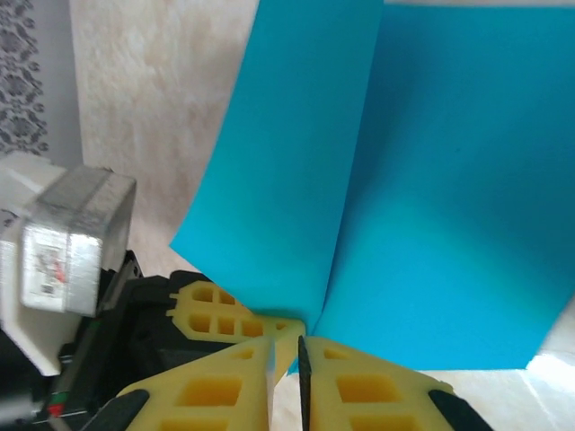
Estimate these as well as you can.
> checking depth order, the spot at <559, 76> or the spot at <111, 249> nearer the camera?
the spot at <559, 76>
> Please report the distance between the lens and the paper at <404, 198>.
13.4 centimeters
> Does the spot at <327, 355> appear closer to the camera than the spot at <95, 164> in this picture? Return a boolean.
true
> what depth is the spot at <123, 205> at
12.9 centimeters
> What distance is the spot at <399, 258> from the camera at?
13.9 centimeters
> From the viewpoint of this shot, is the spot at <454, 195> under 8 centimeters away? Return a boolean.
false
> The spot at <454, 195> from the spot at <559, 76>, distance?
4.3 centimeters
